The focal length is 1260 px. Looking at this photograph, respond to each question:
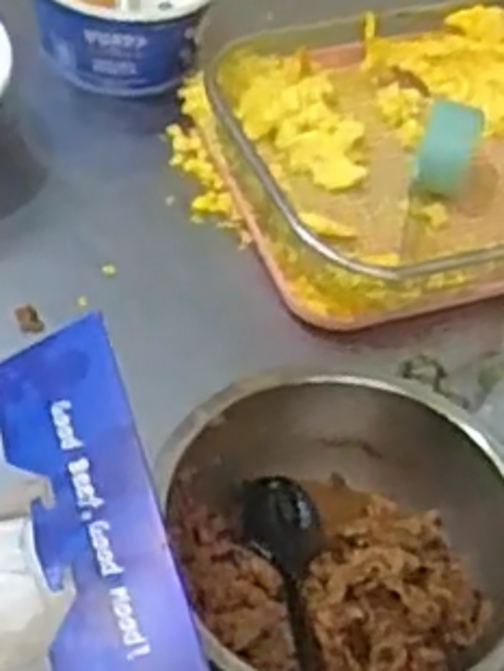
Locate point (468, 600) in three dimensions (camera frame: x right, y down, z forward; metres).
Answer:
(0.097, 0.119, 0.560)

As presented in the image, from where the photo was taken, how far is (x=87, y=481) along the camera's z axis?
44.3 centimetres

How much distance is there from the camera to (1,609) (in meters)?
0.514

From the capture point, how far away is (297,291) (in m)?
0.685

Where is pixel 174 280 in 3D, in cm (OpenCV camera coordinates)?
(-4.3, -3.0, 70.1)

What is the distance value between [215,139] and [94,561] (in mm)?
363

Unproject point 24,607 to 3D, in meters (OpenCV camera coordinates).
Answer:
(-0.094, 0.112, 0.513)

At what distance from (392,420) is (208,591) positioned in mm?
119

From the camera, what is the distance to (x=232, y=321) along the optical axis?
2.273 ft

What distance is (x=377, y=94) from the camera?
787 mm

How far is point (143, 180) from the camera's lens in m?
0.745

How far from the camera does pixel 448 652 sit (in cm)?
54.4

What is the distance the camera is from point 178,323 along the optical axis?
686 mm

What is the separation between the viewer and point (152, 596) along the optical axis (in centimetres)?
41.2

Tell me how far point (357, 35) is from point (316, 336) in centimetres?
20.8

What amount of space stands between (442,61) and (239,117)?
0.136m

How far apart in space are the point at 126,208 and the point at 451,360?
20.4cm
